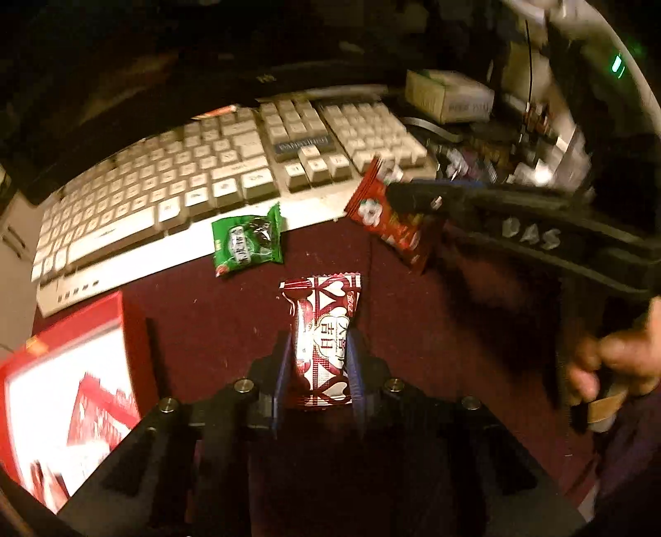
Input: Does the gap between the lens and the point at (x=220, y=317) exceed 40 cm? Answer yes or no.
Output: no
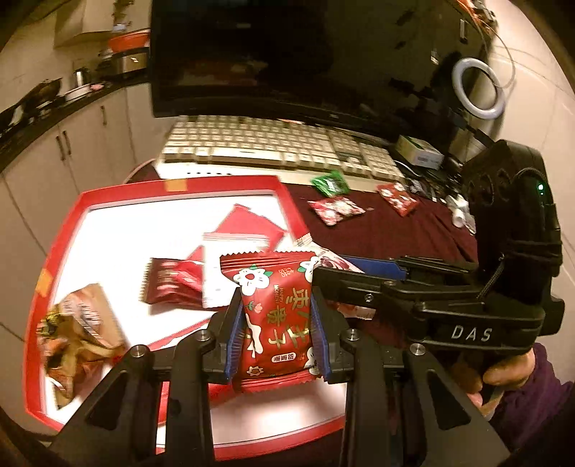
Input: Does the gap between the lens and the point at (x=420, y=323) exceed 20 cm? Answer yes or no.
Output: no
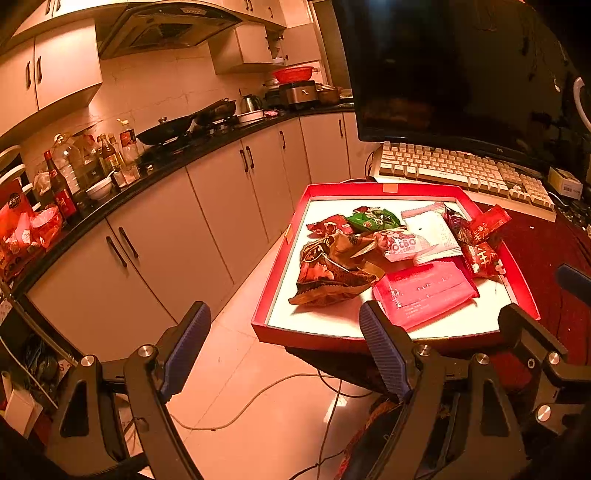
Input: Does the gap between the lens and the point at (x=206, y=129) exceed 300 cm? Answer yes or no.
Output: no
